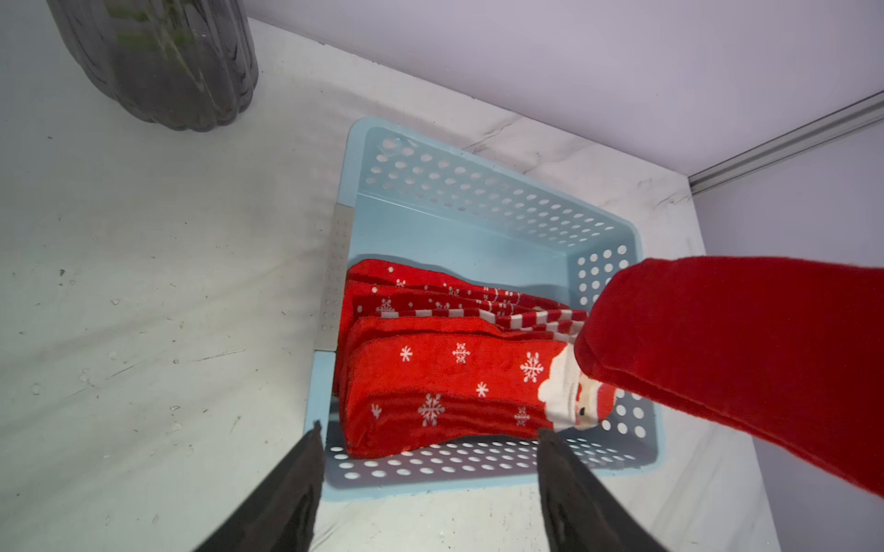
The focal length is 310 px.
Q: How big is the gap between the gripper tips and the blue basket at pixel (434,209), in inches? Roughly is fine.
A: 9 inches
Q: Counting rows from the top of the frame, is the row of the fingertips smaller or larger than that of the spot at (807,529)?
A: smaller
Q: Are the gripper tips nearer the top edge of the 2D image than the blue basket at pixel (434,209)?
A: no
